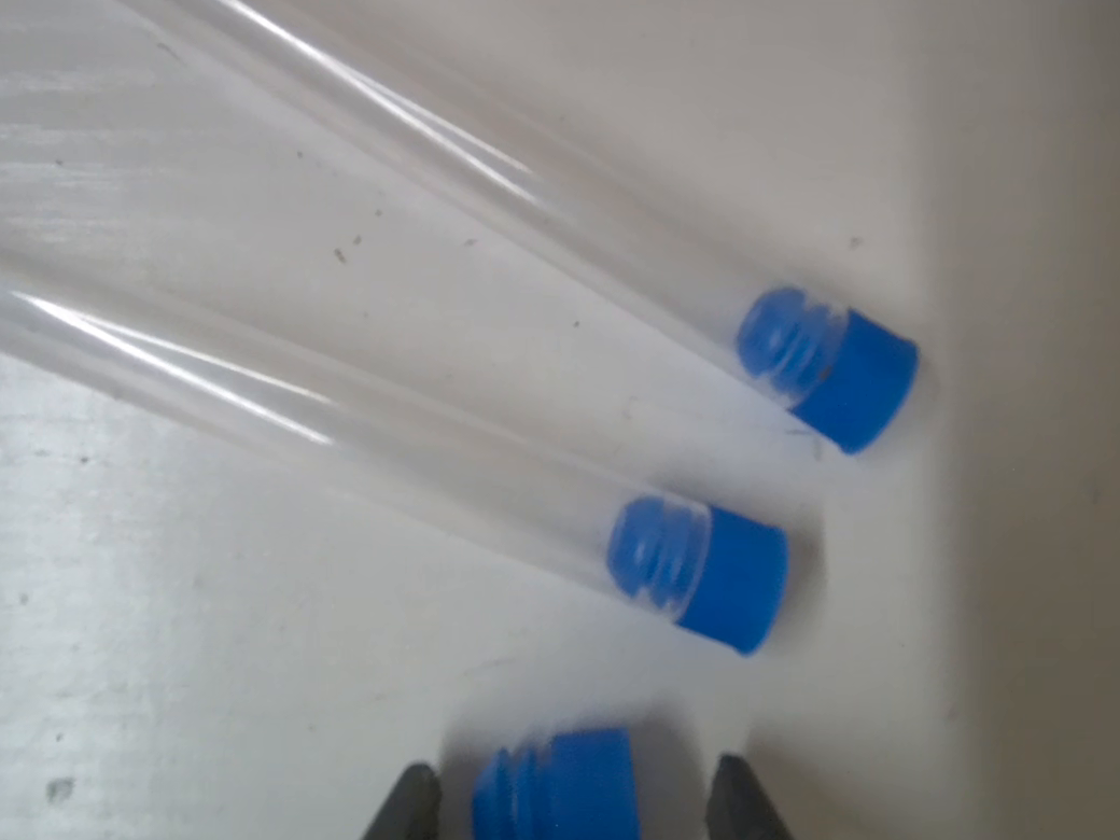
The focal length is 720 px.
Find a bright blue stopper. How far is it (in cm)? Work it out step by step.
Pixel: (689, 560)
Edge pixels: (610, 537), (782, 598)
Span in the image = √((782 − 610)² + (598 − 537)²) = 182 px
Real span ≈ 2.3 cm
Distance = focal length × real span / span in the image = 720 × 2.3 / 182 = 9.1 cm
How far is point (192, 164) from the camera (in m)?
0.10
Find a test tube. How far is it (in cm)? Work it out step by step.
Pixel: (783, 336)
Edge pixels: (340, 133), (395, 45)
Span in the image = √((395 − 340)² + (133 − 45)²) = 104 px
Real span ≈ 1.5 cm
Distance = focal length × real span / span in the image = 720 × 1.5 / 104 = 10.4 cm
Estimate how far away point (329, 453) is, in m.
0.10
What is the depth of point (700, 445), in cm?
10.8
